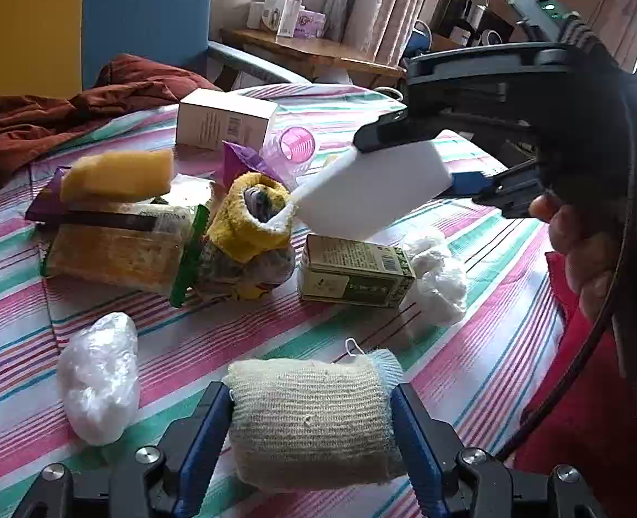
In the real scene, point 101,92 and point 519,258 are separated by 0.52 meters, point to point.
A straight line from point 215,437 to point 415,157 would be 0.18 meters long.
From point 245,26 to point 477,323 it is 1.40 meters.
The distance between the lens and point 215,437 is 0.09 meters.
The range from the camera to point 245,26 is 1.12 meters.
